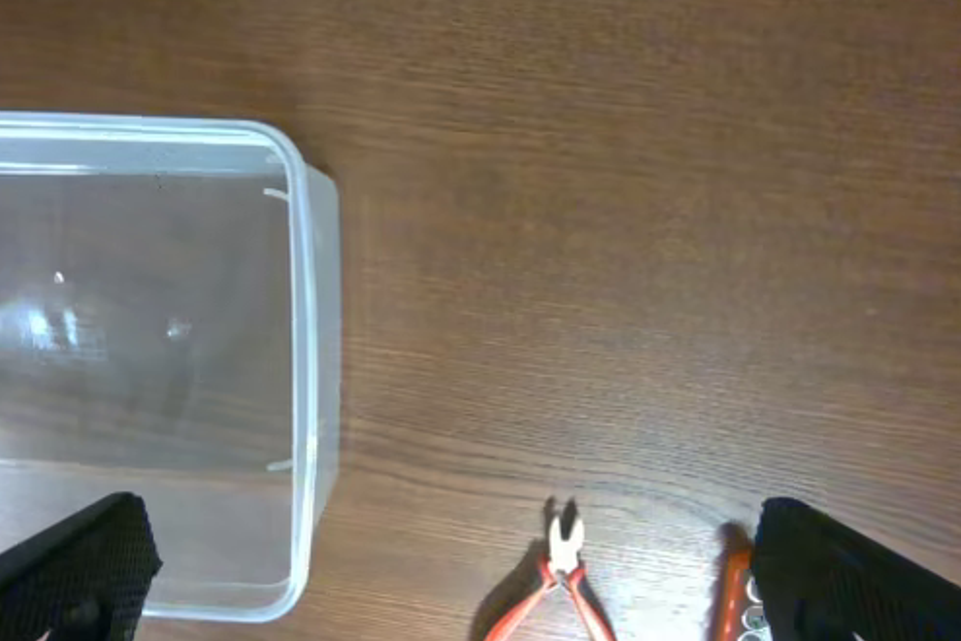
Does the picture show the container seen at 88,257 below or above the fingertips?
Above
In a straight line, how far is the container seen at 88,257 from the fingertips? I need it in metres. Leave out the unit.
0.303
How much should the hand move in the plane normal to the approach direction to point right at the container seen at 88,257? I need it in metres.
0.189 left and 0.047 down
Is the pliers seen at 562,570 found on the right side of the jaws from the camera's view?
Yep
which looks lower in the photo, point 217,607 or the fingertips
Point 217,607
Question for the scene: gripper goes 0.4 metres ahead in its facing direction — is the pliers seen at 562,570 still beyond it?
Nope
